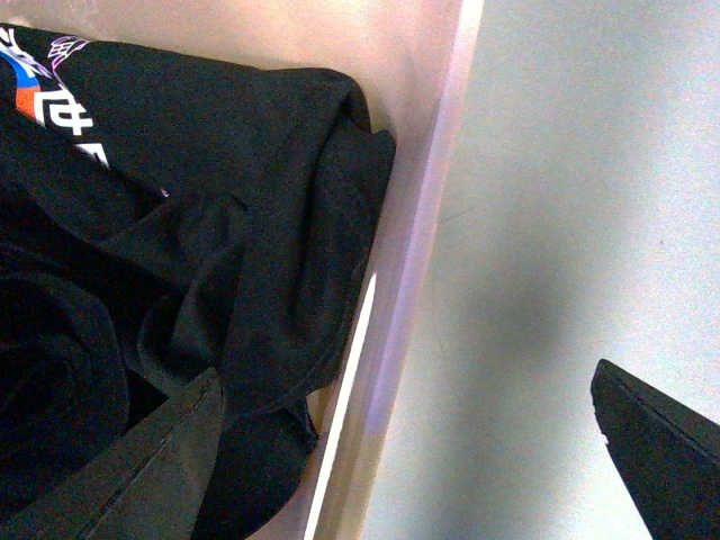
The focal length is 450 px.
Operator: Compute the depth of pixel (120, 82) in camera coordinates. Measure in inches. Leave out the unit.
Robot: 7.8
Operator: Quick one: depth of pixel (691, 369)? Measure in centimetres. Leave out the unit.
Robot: 28.3
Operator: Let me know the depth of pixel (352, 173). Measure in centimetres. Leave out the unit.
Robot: 14.3
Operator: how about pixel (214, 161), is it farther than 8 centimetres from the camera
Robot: yes
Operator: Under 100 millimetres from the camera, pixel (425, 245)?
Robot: yes
